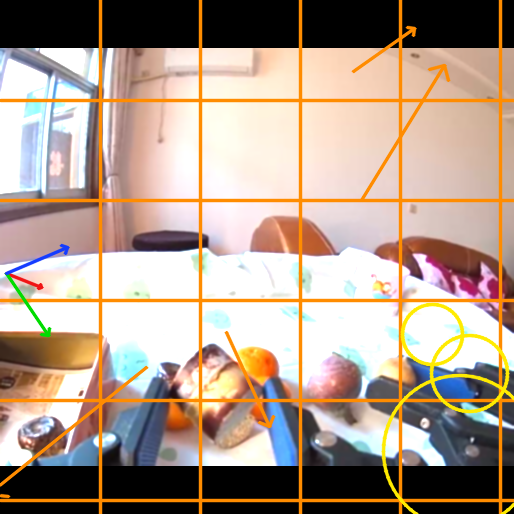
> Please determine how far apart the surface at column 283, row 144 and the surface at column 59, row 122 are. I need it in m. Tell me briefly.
~1.85 m
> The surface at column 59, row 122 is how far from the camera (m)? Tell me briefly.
It's 1.59 m away.
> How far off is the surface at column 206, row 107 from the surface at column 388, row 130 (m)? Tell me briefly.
Around 1.74 m, point to point.
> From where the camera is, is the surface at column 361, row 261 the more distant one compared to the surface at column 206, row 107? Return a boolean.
false
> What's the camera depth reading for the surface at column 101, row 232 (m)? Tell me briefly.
The depth is 2.16 m.
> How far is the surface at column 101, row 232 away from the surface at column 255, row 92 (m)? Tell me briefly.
1.85 m
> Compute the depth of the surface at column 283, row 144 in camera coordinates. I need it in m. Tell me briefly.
The surface at column 283, row 144 sits about 2.48 m away.
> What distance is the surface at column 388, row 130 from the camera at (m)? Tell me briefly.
I'd say 2.50 m.
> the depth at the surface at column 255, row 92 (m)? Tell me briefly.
About 2.37 m.
